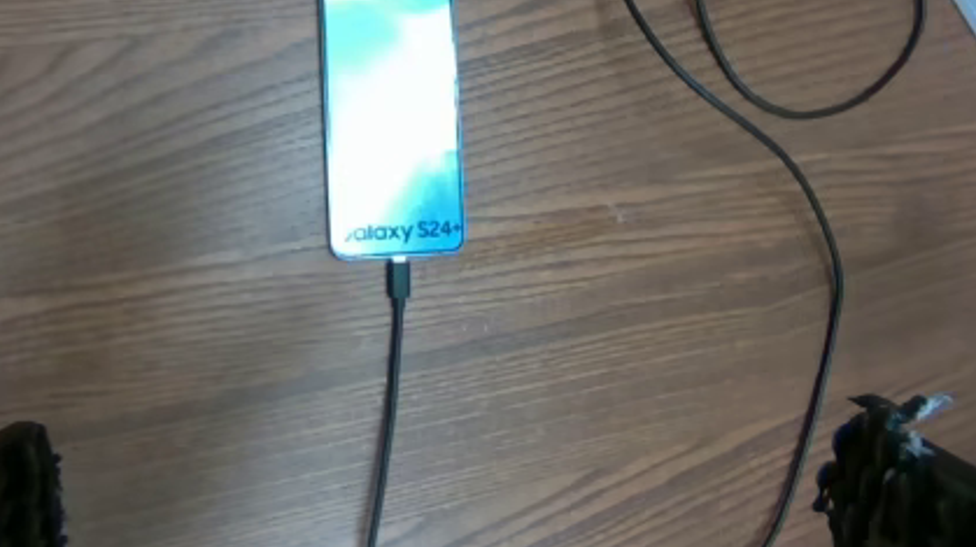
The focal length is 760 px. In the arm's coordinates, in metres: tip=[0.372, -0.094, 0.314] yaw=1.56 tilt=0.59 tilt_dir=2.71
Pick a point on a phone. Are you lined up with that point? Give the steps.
Phone: at (392, 126)
Spot straight below the gripper: (261, 300)
Gap right in the image ≈ 0.068 m
Gap up in the image ≈ 0.096 m
Image right, in the arm's axes = (cos(yaw), sin(yaw)) = (cos(1.56), sin(1.56)) = (0.011, 1.000)
Image up, in the arm's axes = (-sin(yaw), cos(yaw)) = (-1.000, 0.011)
Move = gap right × image right + gap up × image up = 0.068 × (0.011, 1.000) + 0.096 × (-1.000, 0.011) = (-0.095, 0.069) m
Target = tip + move = (0.372, -0.094) + (-0.095, 0.069) = (0.277, -0.025) m
Length of the move = √((-0.095)² + 0.069²) = 0.117 m
Lined up (within 0.02 m)? 0.117 ≥ 0.02, so no
